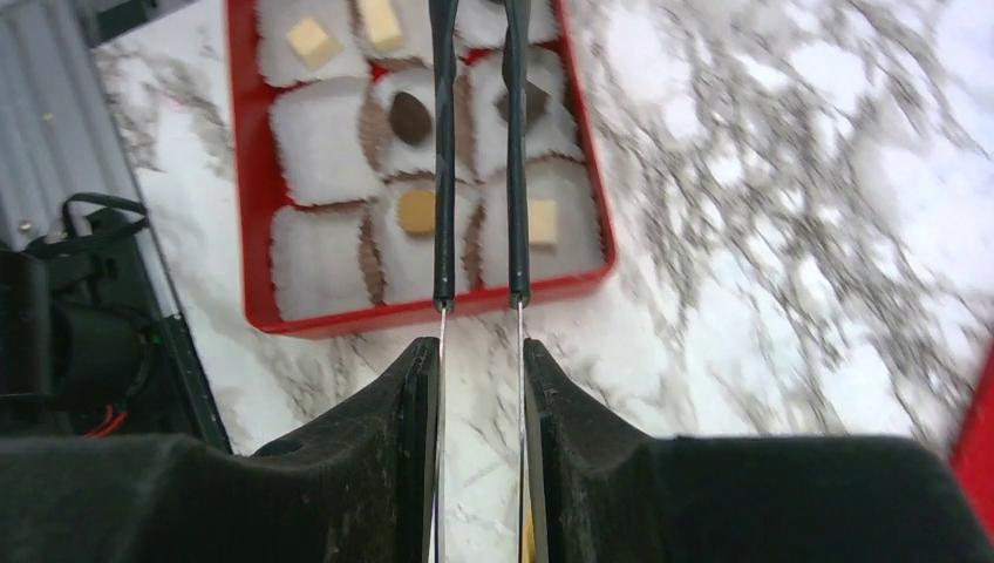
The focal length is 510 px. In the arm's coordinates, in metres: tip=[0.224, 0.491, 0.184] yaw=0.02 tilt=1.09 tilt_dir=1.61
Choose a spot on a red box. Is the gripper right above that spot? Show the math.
Red box: at (352, 317)
Spot straight below the gripper: (507, 374)
Gap right in the image ~ -0.077 m
Gap up in the image ~ 0.028 m
Image right, in the arm's axes = (cos(yaw), sin(yaw)) = (cos(0.02), sin(0.02)) = (1.000, 0.020)
Image up, in the arm's axes = (-sin(yaw), cos(yaw)) = (-0.020, 1.000)
Move = gap right * image right + gap up * image up = -0.077 * (1.000, 0.020) + 0.028 * (-0.020, 1.000) = (-0.078, 0.026) m
Goal = tip + move = (0.224, 0.491) + (-0.078, 0.026) = (0.146, 0.517) m
Length of the move = sqrt((-0.078)**2 + 0.026**2) = 0.082 m
Lined up (within 0.02 m)? 0.082 >= 0.02, so no
